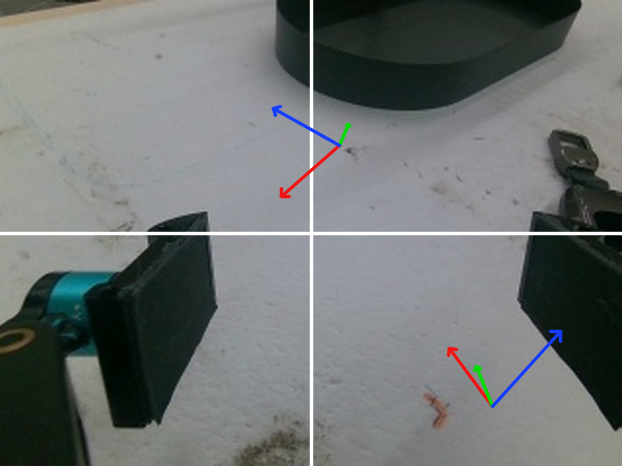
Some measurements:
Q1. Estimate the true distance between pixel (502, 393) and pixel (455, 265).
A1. 5.6 cm

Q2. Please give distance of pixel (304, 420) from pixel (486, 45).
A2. 33.4 cm

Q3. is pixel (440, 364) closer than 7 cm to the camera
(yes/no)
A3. no

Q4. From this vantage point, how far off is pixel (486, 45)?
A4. 34.1 cm

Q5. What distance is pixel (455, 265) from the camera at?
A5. 17.8 cm

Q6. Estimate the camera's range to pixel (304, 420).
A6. 13.1 cm

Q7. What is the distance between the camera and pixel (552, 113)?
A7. 27.3 cm

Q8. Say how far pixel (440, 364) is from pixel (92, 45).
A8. 29.7 cm

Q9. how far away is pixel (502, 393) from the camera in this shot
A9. 14.0 cm

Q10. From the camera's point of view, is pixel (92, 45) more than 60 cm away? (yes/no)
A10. no

